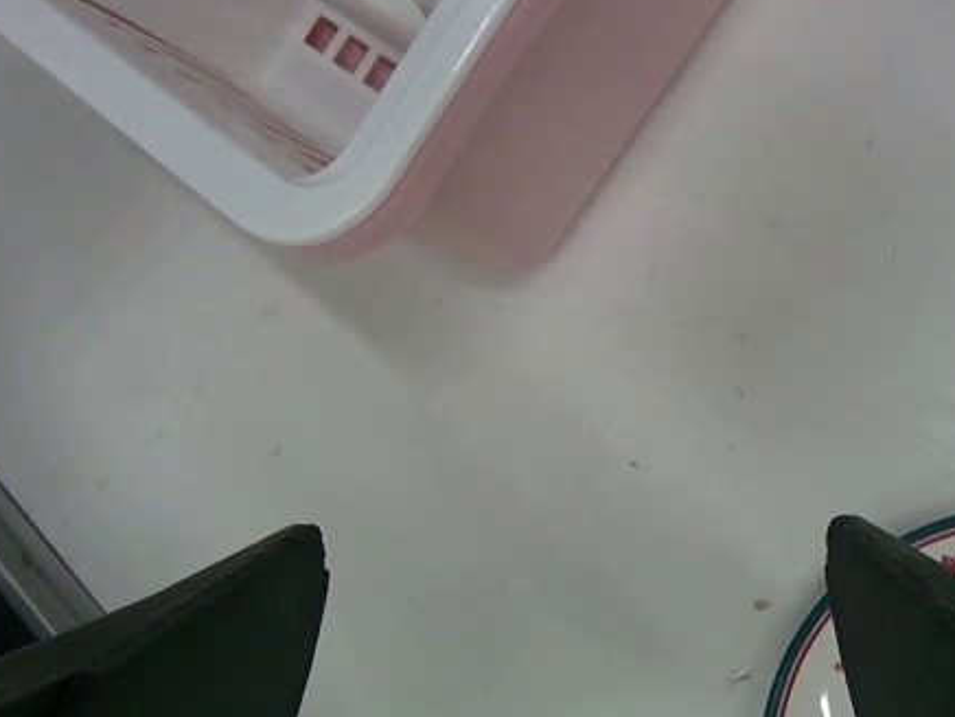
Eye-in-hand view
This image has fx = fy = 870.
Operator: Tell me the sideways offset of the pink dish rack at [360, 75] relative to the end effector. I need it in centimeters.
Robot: left by 10.0
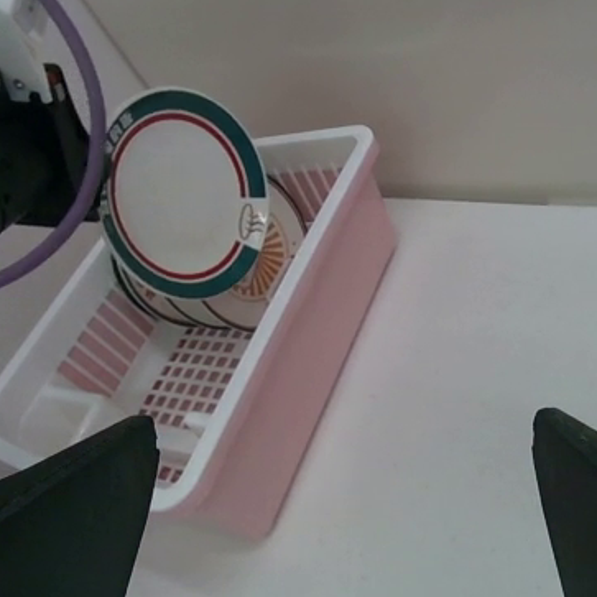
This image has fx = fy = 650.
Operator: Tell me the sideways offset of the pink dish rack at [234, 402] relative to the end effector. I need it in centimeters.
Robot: left by 9.5
